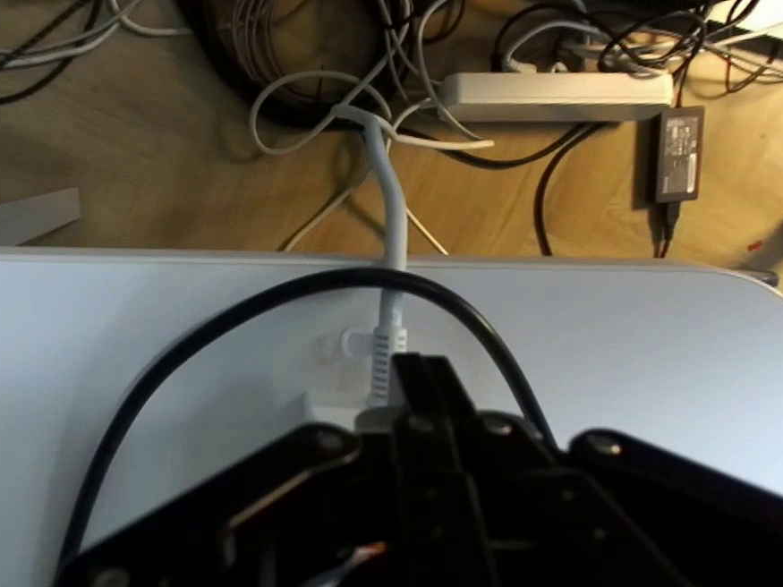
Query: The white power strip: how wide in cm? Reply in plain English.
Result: I'd say 6.6 cm.
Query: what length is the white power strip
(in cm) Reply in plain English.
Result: Approximately 32.4 cm.
